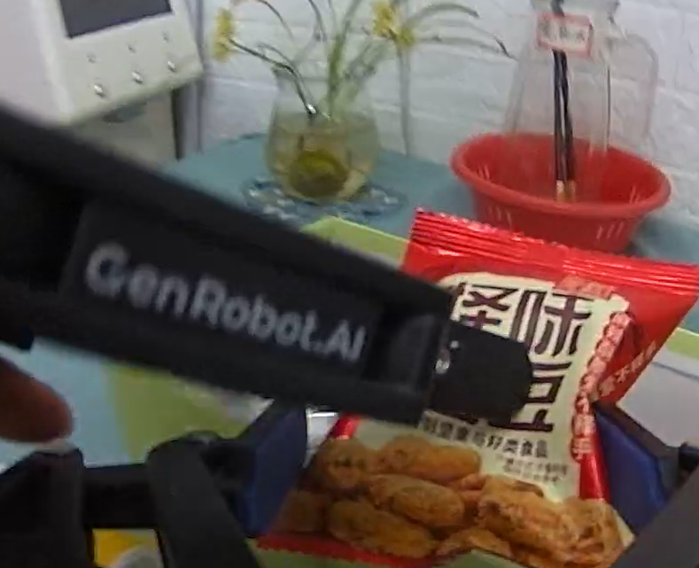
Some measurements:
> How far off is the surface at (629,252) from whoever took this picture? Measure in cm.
Roughly 52.7 cm.
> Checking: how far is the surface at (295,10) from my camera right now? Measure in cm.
Roughly 69.7 cm.
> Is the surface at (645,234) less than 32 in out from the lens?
Yes.
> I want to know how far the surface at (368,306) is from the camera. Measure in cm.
Roughly 7.4 cm.
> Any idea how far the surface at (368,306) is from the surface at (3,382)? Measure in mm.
Roughly 77 mm.
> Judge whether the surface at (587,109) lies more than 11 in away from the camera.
Yes.
